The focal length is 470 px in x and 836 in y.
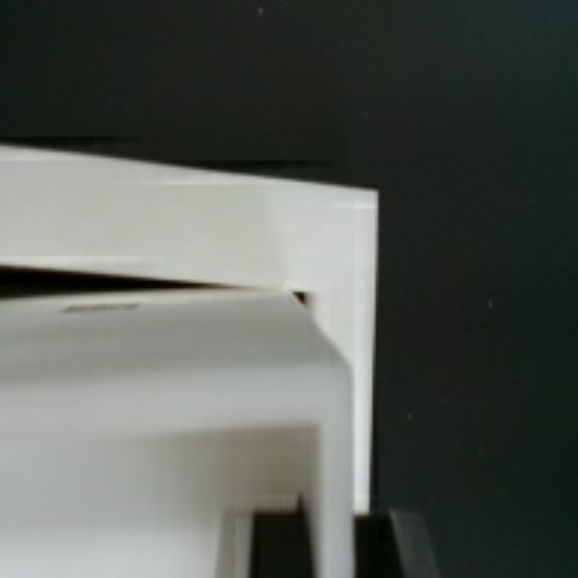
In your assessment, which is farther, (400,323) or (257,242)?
(400,323)

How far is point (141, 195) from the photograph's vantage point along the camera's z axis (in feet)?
0.48

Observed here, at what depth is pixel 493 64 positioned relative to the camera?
0.19 meters

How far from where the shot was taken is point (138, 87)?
17.5 centimetres

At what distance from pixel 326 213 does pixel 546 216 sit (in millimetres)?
101

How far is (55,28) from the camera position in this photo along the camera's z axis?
6.74 inches

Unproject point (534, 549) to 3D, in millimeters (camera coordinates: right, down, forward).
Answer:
(102, 61, 195)

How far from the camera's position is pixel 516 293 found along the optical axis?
7.55 inches

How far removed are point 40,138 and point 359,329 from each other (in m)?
0.12

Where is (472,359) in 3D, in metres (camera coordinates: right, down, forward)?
(0.074, 0.016, 0.191)

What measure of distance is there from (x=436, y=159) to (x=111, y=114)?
125 mm

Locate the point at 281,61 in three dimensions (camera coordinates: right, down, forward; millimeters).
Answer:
(-3, -49, 180)

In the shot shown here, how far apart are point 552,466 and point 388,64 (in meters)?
0.12

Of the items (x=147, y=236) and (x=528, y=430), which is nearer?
(x=147, y=236)

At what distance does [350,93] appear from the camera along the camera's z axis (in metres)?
0.18

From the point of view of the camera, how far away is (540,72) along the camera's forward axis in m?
0.19

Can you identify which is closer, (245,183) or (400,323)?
(245,183)

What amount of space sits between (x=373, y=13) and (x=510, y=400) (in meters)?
0.10

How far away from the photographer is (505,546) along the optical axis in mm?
194

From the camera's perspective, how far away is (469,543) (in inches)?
7.56
